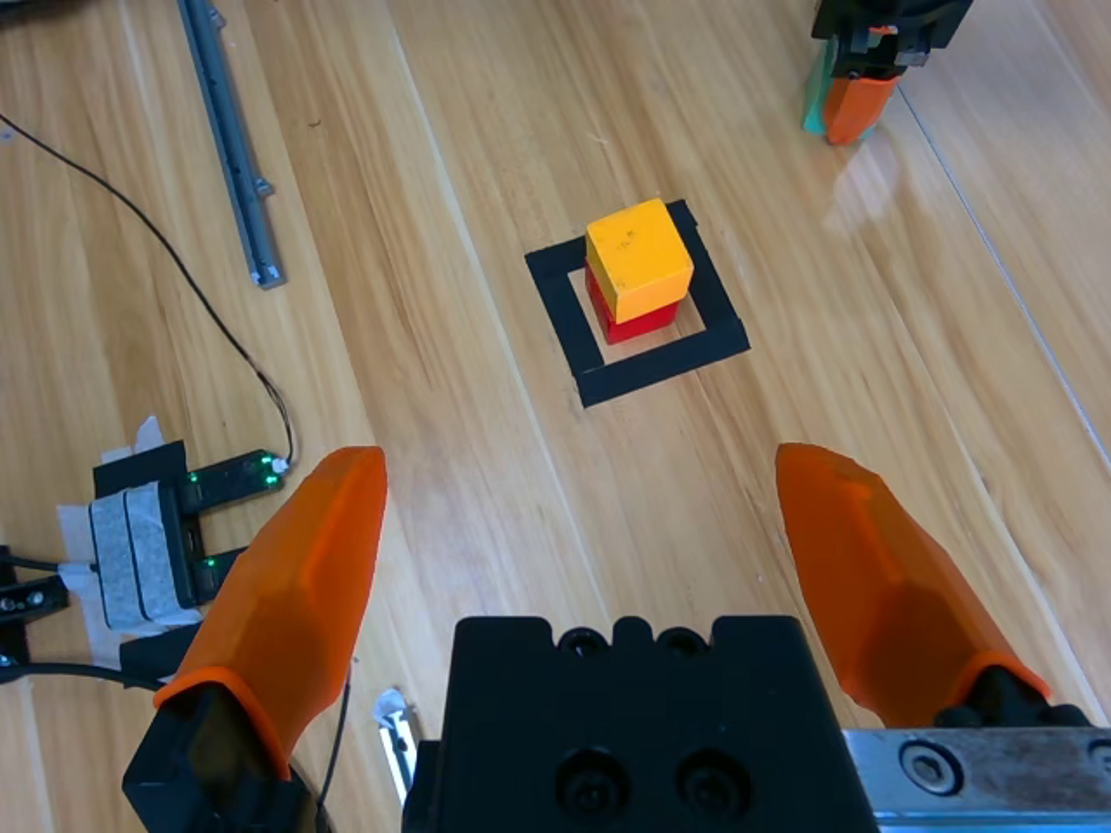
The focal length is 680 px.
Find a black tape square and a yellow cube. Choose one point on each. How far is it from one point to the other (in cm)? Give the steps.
Black tape square: at (566, 318), depth ≈ 40.2 cm
Yellow cube: at (639, 257), depth ≈ 32.2 cm
Offset across the image ≈ 3.7 cm
Depth offset = 40.2 - 32.2 = 8.0 cm
Straight-line distance = √(offset across the image² + depth offset²) = √(3.7² + 8.0²) = 8.8 cm
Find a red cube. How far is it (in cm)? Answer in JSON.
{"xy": [632, 318], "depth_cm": 35.5}
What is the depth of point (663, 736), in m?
0.069
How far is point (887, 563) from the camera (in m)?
0.104
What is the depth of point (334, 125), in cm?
43.7
